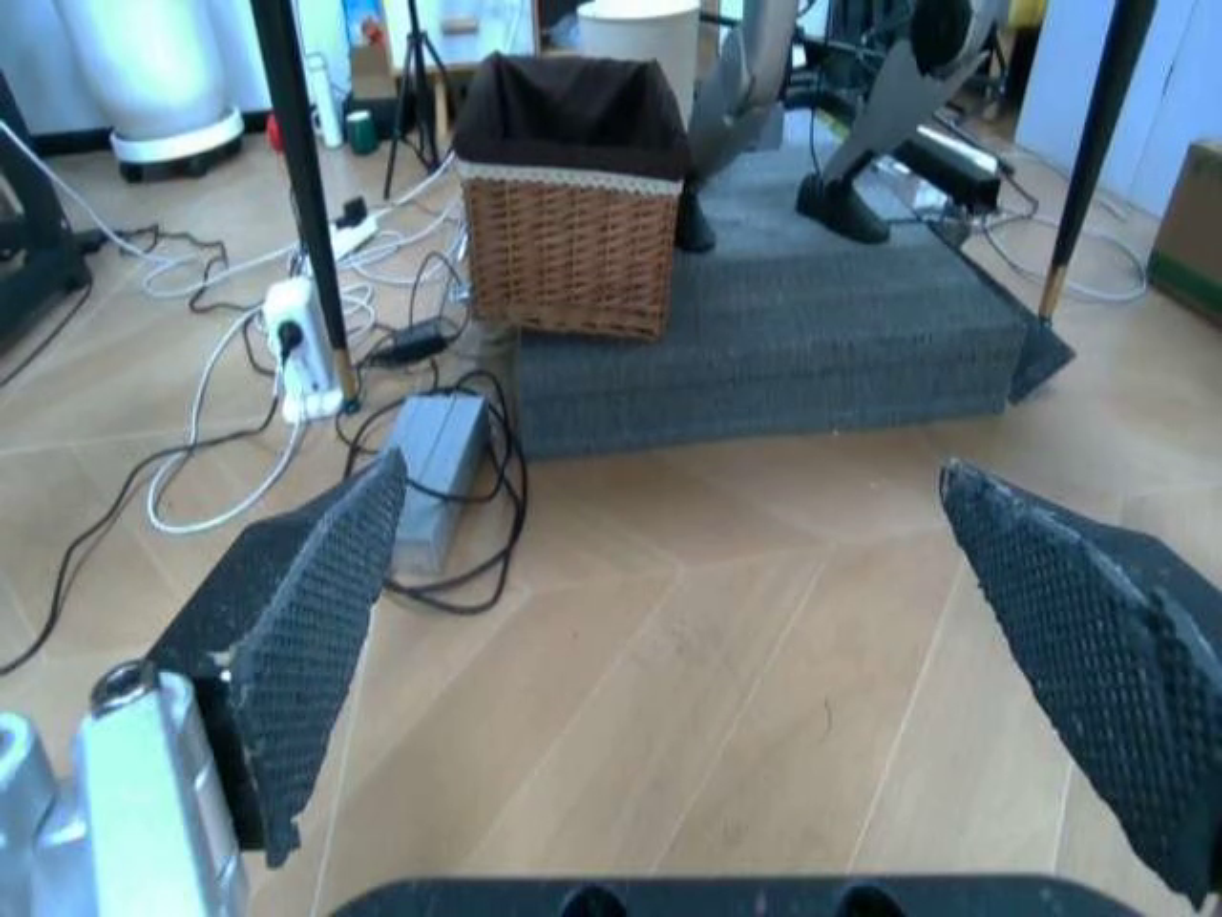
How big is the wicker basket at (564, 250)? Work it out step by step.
Real span ~ 28.8 cm
Endpoints: (471, 243), (671, 259)
Span in the image = sqrt((671 - 471)**2 + (259 - 243)**2) = 201 px
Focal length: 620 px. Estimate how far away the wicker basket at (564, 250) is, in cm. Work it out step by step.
Depth = focal length * real span / span in the image = 620 * 28.8 / 201 = 88.8 cm
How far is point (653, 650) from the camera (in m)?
0.731
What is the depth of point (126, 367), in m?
1.236
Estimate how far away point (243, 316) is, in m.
1.349
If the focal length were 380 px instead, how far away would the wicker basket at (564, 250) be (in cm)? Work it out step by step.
Depth = focal length * real span / span in the image = 380 * 28.8 / 201 = 54.4 cm
